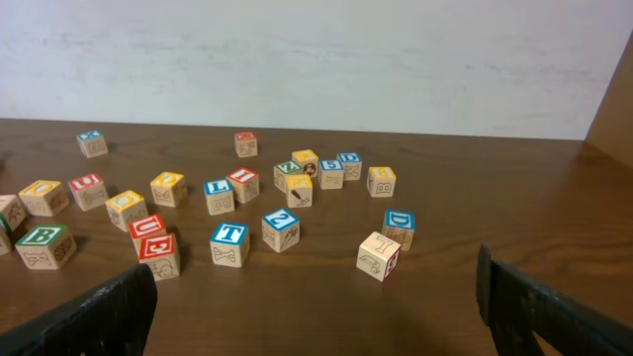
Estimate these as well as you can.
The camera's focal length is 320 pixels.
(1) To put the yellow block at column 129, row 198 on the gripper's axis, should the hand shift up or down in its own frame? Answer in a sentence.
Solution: To aim directly at the yellow block at column 129, row 198, the end effector must shift, in its own frame, down.
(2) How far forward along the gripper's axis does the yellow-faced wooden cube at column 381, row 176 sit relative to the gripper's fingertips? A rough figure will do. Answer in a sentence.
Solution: The approach depth from the fingertips to the yellow-faced wooden cube at column 381, row 176 is about 32 cm.
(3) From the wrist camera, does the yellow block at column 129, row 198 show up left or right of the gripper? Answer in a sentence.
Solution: Measured against the claw, the yellow block at column 129, row 198 lies left.
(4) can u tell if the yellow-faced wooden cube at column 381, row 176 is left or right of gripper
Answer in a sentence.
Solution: In this image, the yellow-faced wooden cube at column 381, row 176 sits on the gripper's right.
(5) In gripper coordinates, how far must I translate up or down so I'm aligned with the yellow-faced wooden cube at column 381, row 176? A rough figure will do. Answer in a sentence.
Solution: The gripper's vertical error to the yellow-faced wooden cube at column 381, row 176, expressed in its own frame, is 11 cm down.
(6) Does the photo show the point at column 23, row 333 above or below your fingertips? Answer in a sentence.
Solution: The point at column 23, row 333 appears below the fingertips in the photo.
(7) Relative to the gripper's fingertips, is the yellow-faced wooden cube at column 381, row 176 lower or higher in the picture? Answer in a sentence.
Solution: The yellow-faced wooden cube at column 381, row 176 is higher in the picture.
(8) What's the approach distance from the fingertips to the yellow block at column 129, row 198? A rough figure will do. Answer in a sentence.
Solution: The along-axis distance from the fingertips to the yellow block at column 129, row 198 works out to 24 cm.
